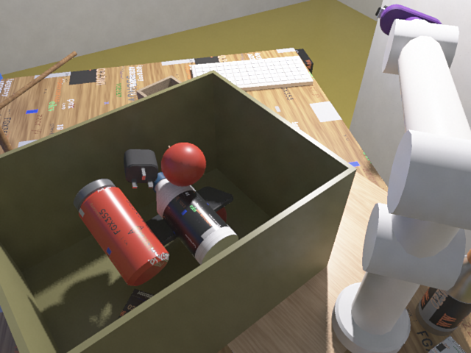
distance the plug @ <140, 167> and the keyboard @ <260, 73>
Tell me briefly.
approx 57.5 centimetres
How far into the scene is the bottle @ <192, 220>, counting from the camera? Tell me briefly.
53.5 centimetres, roughly.
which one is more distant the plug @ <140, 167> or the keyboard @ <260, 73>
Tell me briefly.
I think the keyboard.
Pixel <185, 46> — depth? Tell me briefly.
Around 290.0 centimetres.
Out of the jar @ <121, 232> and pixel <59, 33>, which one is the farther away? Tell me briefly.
Pixel <59, 33> is the farther one.
